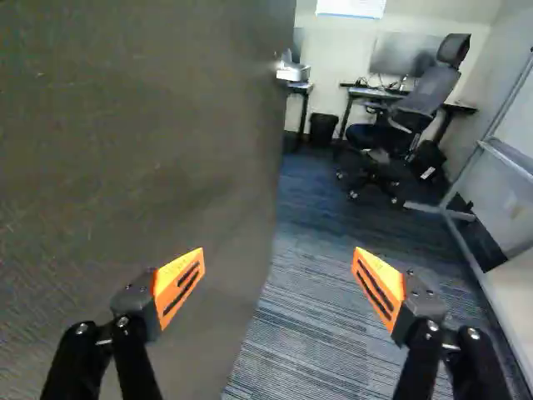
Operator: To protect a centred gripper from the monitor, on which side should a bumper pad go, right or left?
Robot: Right
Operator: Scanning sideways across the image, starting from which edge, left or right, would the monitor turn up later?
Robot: Left
